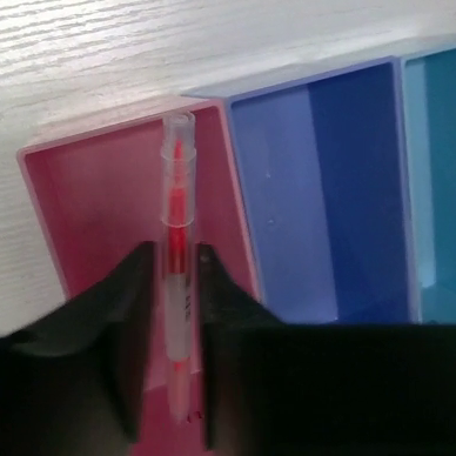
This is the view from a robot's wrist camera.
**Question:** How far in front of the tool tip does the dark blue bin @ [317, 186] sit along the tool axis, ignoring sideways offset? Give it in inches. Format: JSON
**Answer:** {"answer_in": 3.6}

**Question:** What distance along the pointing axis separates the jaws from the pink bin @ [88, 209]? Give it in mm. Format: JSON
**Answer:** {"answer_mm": 62}

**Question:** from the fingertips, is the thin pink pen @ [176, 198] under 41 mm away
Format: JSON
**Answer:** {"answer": true}

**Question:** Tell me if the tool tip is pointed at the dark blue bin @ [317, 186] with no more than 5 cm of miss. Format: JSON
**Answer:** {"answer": false}

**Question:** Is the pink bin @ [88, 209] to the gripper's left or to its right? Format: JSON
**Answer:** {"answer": "left"}

